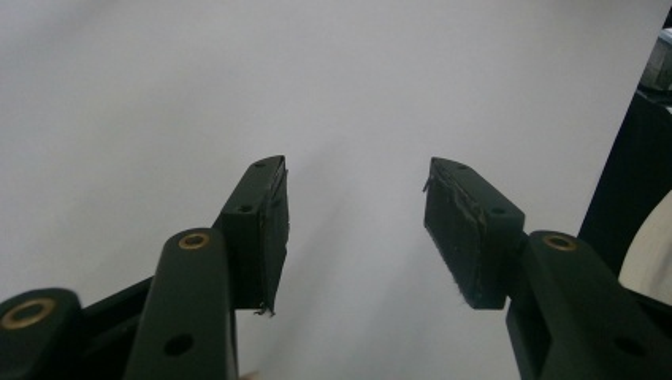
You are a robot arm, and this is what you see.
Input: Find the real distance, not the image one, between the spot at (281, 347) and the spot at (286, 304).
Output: 1.7 cm
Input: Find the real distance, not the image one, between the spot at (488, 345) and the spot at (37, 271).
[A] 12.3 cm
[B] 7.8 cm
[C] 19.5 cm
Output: C
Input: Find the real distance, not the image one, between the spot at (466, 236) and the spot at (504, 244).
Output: 1.0 cm
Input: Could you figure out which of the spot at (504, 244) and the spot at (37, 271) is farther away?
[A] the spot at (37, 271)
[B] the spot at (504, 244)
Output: A
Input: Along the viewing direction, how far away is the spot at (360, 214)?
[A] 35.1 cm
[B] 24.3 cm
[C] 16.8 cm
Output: C
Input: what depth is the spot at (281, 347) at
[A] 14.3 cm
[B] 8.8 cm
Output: A
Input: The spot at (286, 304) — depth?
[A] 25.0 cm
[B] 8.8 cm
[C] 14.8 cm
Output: C
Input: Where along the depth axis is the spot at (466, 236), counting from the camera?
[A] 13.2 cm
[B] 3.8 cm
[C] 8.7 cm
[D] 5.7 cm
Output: C
